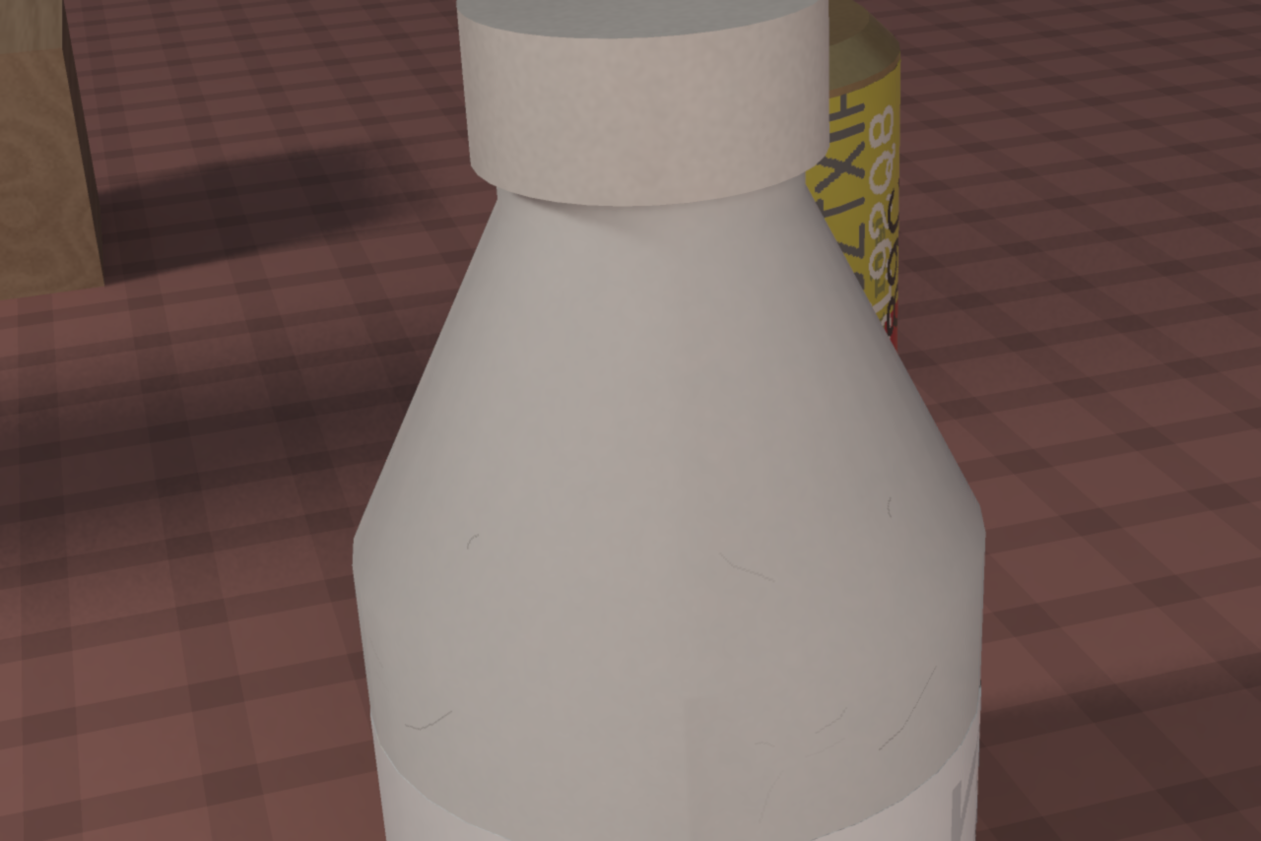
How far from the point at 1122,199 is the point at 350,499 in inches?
10.79

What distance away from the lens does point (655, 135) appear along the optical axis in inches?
5.67

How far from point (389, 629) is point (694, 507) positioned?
3.0cm

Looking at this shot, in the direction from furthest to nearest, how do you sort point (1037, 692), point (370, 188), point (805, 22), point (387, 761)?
1. point (370, 188)
2. point (1037, 692)
3. point (387, 761)
4. point (805, 22)

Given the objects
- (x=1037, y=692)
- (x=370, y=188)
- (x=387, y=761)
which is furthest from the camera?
(x=370, y=188)

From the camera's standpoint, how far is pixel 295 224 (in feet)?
1.953

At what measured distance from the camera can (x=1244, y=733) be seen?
1.082ft

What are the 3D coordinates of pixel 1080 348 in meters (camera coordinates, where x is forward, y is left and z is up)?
(0.480, -0.113, 0.018)

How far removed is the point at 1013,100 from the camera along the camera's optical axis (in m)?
0.677

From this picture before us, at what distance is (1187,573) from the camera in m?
0.379

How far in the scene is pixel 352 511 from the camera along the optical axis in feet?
1.378

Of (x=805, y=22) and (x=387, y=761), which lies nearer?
(x=805, y=22)

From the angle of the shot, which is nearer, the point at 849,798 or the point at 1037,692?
the point at 849,798

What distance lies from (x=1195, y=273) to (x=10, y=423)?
1.028 feet

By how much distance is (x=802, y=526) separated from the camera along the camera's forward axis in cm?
15.2

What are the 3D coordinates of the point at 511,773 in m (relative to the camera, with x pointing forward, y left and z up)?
(0.157, 0.010, -0.029)

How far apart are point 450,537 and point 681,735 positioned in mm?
25

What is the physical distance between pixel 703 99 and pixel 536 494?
0.111ft

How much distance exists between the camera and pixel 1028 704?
34.1 centimetres

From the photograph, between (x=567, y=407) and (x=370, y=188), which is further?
(x=370, y=188)

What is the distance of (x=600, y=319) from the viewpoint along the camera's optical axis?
151 millimetres

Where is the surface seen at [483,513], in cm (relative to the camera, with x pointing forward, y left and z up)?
(15.5, 1.2, -0.8)

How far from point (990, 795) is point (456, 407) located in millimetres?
187
